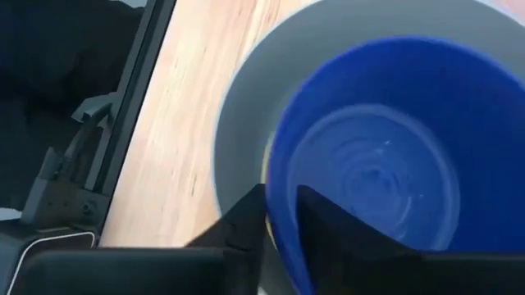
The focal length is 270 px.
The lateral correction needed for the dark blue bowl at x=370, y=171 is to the right.
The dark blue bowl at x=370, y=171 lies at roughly 142 mm from the camera.
